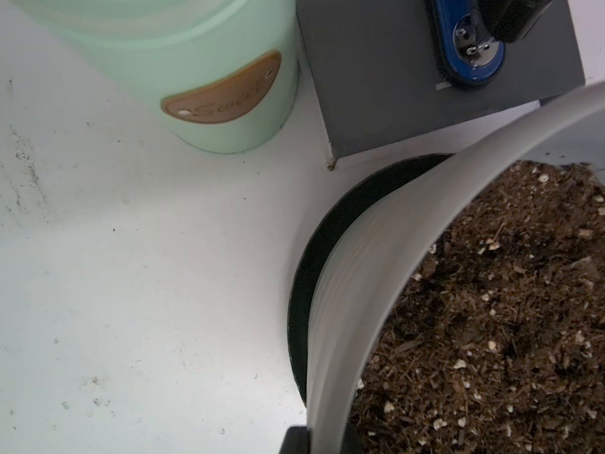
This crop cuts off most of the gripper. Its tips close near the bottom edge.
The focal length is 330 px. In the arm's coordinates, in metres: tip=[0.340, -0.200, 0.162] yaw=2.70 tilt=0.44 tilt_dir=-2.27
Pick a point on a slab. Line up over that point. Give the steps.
Slab: pixel (373, 68)
Going straight down, the gripper lands at: (324, 442)
Gap right in the picture ≈ 0.042 m
Gap up in the picture ≈ 0.152 m
Picture right, in the arm's axes = (cos(yaw), sin(yaw)) = (cos(2.70), sin(2.70)) = (-0.904, 0.427)
Picture up, in the arm's axes = (-sin(yaw), cos(yaw)) = (-0.427, -0.904)
Move = gap right × picture right + gap up × picture up = 0.042 × (-0.904, 0.427) + 0.152 × (-0.427, -0.904) = (-0.103, -0.119) m
Target = tip + move = (0.340, -0.200) + (-0.103, -0.119) = (0.237, -0.319) m
Length of the move = √((-0.103)² + (-0.119)²) = 0.157 m
Already lined up (within 0.02 m)? 0.157 ≥ 0.02, so no
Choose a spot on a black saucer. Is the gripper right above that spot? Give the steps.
Black saucer: pixel (306, 280)
Going straight down, the gripper lands at: (324, 442)
Gap right in the picture ≈ 0.004 m
Gap up in the picture ≈ 0.027 m
Picture right, in the arm's axes = (cos(yaw), sin(yaw)) = (cos(2.70), sin(2.70)) = (-0.904, 0.427)
Picture up, in the arm's axes = (-sin(yaw), cos(yaw)) = (-0.427, -0.904)
Move = gap right × picture right + gap up × picture up = 0.004 × (-0.904, 0.427) + 0.027 × (-0.427, -0.904) = (-0.015, -0.023) m
Target = tip + move = (0.340, -0.200) + (-0.015, -0.023) = (0.325, -0.223) m
Length of the move = √((-0.015)² + (-0.023)²) = 0.027 m
Lined up (within 0.02 m)? 0.027 ≥ 0.02, so no
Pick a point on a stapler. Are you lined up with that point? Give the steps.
Stapler: pixel (469, 42)
Going straight down, the gripper lands at: (324, 442)
Gap right in the picture ≈ 0.097 m
Gap up in the picture ≈ 0.162 m
Picture right, in the arm's axes = (cos(yaw), sin(yaw)) = (cos(2.70), sin(2.70)) = (-0.904, 0.427)
Picture up, in the arm's axes = (-sin(yaw), cos(yaw)) = (-0.427, -0.904)
Move = gap right × picture right + gap up × picture up = 0.097 × (-0.904, 0.427) + 0.162 × (-0.427, -0.904) = (-0.157, -0.105) m
Target = tip + move = (0.340, -0.200) + (-0.157, -0.105) = (0.183, -0.305) m
Length of the move = √((-0.157)² + (-0.105)²) = 0.189 m
Lined up (within 0.02 m)? 0.189 ≥ 0.02, so no
